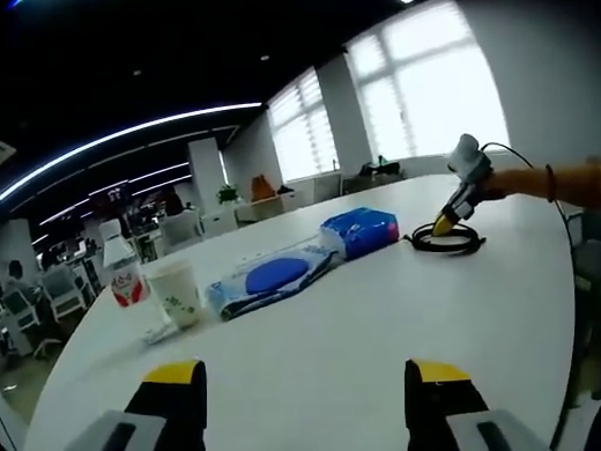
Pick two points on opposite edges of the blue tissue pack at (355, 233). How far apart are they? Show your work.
True size ≈ 15.1 cm
Opposite edges: (323, 245), (395, 219)
Apparent size = √((395 - 323)² + (245 - 219)²) = 77 px
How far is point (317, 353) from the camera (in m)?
0.221
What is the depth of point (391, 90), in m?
2.389
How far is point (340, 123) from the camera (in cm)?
315.7
